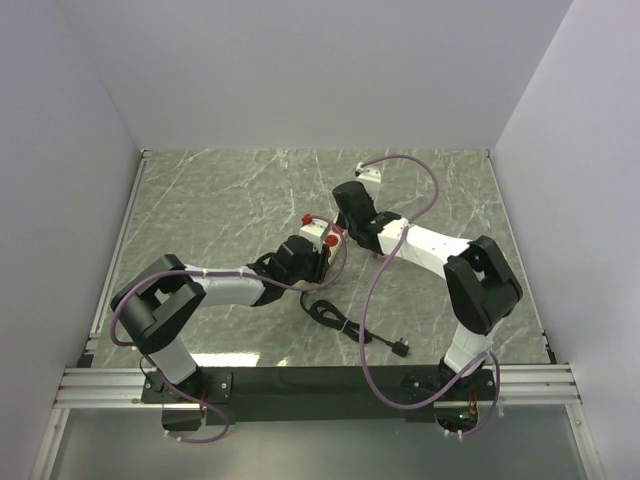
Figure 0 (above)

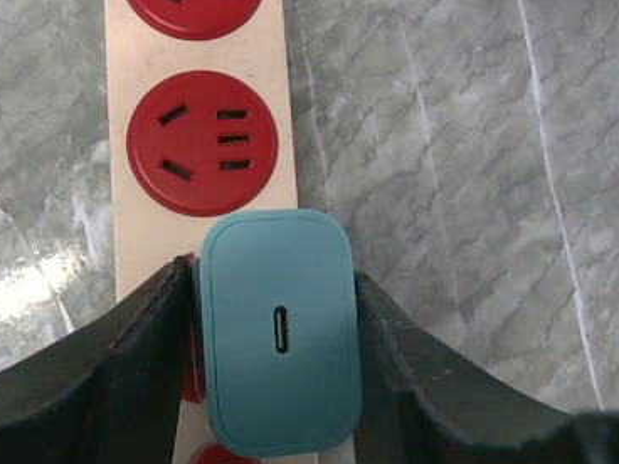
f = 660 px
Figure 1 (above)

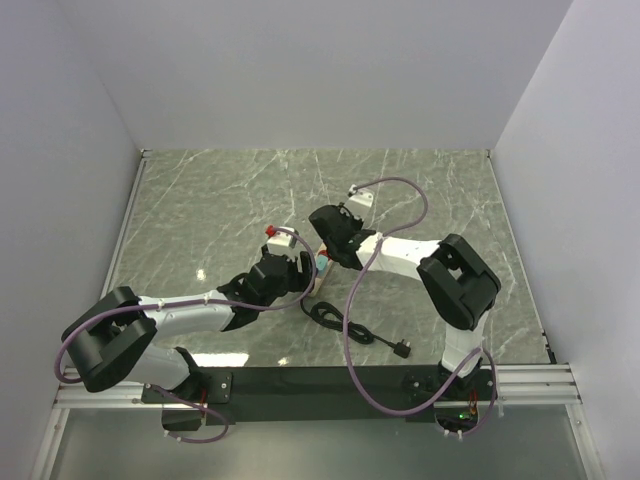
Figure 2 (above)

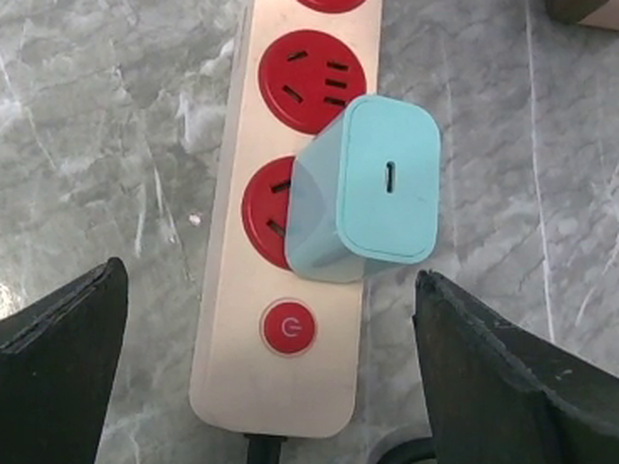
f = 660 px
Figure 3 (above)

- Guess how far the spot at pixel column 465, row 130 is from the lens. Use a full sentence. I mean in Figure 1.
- The spot at pixel column 465, row 130 sits 0.207 m from the camera.
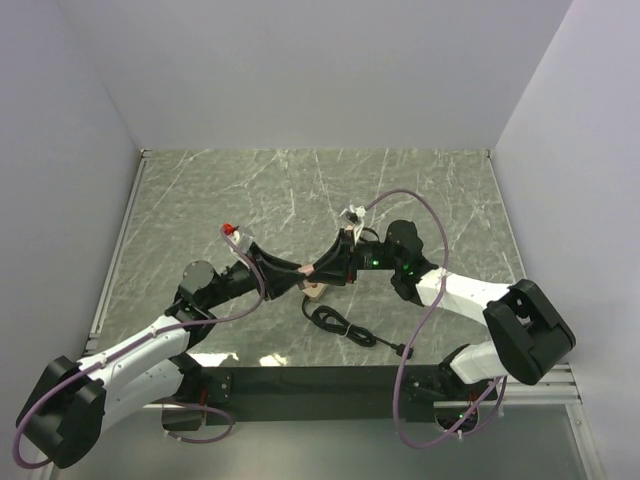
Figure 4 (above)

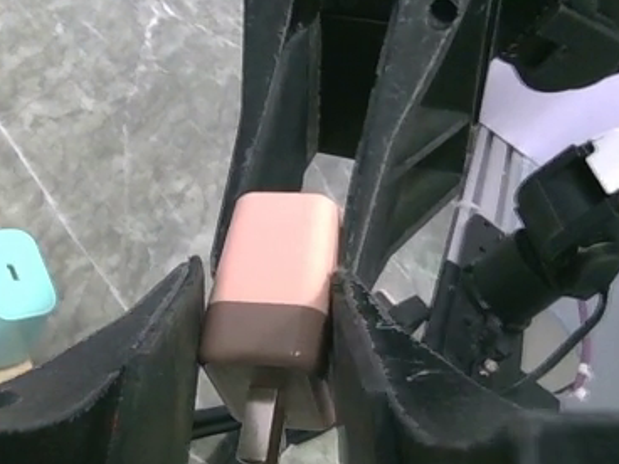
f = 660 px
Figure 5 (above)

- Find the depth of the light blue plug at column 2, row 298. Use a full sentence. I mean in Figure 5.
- The distance between the lens and the light blue plug at column 2, row 298 is 0.253 m.
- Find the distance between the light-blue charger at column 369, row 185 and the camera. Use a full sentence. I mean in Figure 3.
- The light-blue charger at column 369, row 185 is at a depth of 0.165 m.
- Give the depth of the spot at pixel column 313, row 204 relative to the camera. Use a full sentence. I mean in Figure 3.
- From where the picture was taken, the spot at pixel column 313, row 204 is about 0.177 m away.
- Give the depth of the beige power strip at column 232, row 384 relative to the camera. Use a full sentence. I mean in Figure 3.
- The camera sees the beige power strip at column 232, row 384 at a depth of 0.194 m.
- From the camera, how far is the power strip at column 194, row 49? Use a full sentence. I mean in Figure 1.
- The depth of the power strip at column 194, row 49 is 0.163 m.
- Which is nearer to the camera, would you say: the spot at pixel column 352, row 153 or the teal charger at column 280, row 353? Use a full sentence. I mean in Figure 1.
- Looking at the spot at pixel column 352, row 153 and the teal charger at column 280, row 353, the camera sits closer to the teal charger at column 280, row 353.
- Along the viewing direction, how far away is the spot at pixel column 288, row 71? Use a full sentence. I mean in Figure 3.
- Along the camera's viewing axis, the spot at pixel column 288, row 71 is 0.211 m out.
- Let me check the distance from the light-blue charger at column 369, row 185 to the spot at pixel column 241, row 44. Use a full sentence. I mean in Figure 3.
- The light-blue charger at column 369, row 185 and the spot at pixel column 241, row 44 sit about 0.085 m from each other.
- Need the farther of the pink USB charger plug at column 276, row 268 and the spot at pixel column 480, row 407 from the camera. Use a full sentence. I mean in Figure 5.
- Depth comparison of the pink USB charger plug at column 276, row 268 and the spot at pixel column 480, row 407: the farther is the pink USB charger plug at column 276, row 268.
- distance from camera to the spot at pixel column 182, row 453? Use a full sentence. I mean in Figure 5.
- The depth of the spot at pixel column 182, row 453 is 0.120 m.
